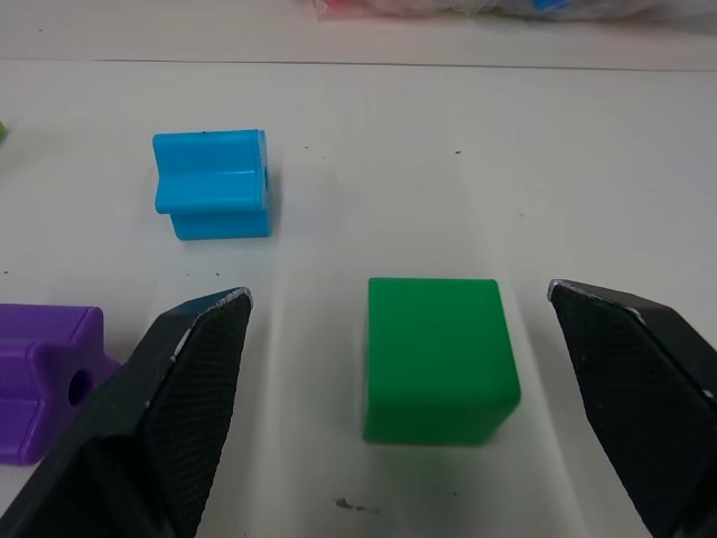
1. Width of the dark green block seen at 439,359 greater than 0.06 m? (Y/N)
N.
